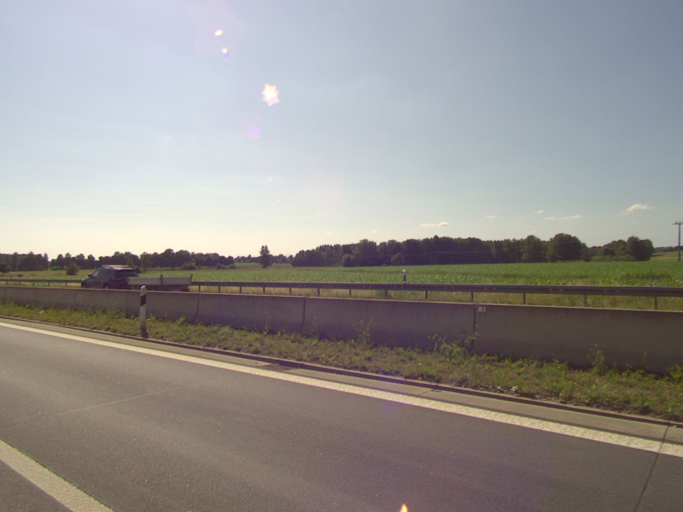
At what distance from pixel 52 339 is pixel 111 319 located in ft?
8.36

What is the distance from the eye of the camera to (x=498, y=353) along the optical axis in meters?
7.26

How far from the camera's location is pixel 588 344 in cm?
677

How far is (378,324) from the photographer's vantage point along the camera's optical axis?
8.70 metres

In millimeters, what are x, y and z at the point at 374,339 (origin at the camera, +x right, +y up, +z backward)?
(565, -1405, -8570)

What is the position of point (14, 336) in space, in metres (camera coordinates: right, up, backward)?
(-7.93, -1.89, -11.21)

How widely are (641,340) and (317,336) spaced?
5.04 meters

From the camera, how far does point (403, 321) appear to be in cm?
841

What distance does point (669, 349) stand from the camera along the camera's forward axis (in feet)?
20.6

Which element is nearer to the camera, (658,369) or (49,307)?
(658,369)

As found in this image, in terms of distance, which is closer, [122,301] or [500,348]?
[500,348]

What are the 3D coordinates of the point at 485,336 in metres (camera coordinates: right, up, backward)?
(2.15, -1.17, -7.54)

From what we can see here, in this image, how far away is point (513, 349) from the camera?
719cm

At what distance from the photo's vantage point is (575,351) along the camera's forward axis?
678cm

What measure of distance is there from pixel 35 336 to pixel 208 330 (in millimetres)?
4632

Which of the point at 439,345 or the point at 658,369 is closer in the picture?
the point at 658,369

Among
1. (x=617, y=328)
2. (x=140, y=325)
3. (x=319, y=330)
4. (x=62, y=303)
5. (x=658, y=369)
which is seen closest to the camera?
(x=658, y=369)

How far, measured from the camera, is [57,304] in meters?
16.8

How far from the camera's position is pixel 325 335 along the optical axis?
9.18 metres

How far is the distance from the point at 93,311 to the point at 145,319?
10.0ft

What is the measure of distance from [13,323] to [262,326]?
978 cm

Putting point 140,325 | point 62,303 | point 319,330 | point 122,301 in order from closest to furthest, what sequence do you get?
point 319,330 → point 140,325 → point 122,301 → point 62,303

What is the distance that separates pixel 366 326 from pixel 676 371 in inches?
176
